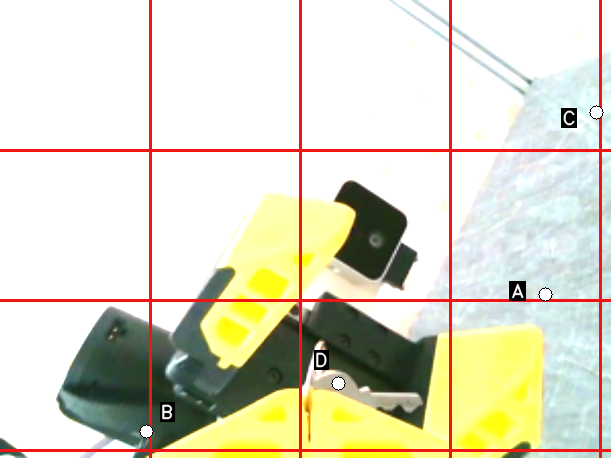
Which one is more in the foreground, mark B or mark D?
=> mark D
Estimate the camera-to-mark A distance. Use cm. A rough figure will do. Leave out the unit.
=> 50
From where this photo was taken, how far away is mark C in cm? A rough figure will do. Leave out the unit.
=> 57
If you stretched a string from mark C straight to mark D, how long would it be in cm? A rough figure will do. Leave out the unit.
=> 57
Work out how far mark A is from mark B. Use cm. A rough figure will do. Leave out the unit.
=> 44
